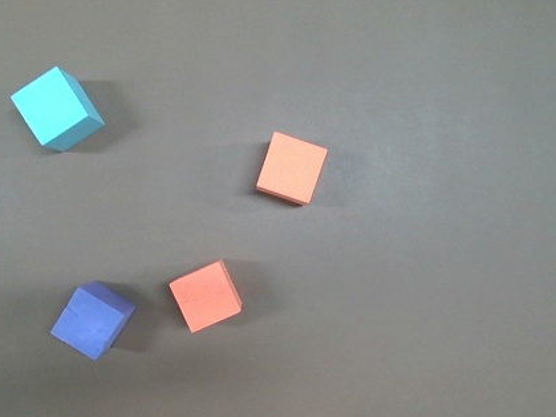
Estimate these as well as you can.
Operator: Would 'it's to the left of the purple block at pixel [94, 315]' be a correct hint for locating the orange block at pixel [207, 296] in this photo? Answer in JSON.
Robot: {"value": "no"}
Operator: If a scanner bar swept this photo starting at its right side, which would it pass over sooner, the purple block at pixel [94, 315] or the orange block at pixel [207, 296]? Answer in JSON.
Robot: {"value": "the orange block"}
